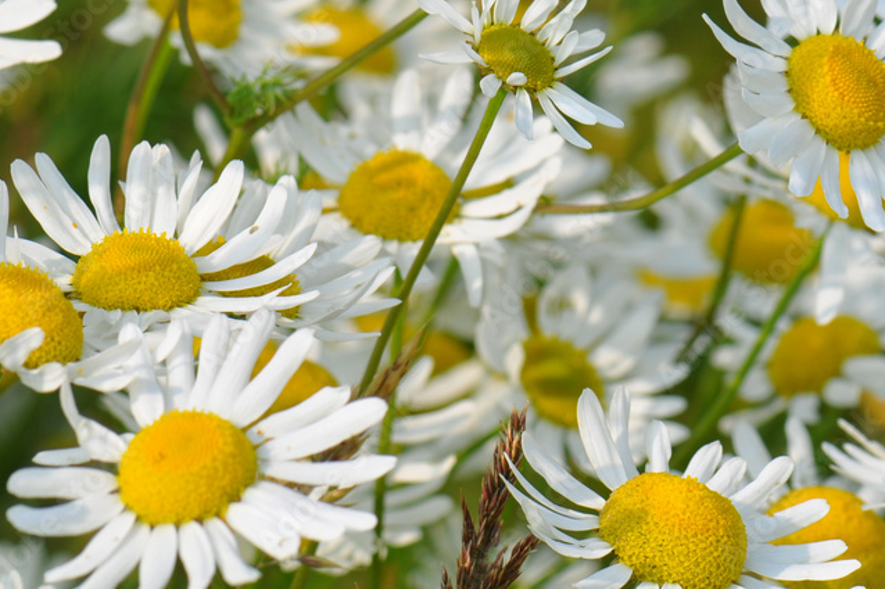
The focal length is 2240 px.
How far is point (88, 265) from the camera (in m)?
0.239
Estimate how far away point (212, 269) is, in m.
0.242
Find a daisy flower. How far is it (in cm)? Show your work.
Pixel: (183, 241)
Edges: (28, 208), (389, 272)
Span in the image = √((389 - 28)² + (272 - 208)²) = 367 px
Actual span ≈ 4.0 cm
Depth = focal length × actual span / span in the image = 2240 × 4.0 / 367 = 24.4 cm
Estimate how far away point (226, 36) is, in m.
0.311
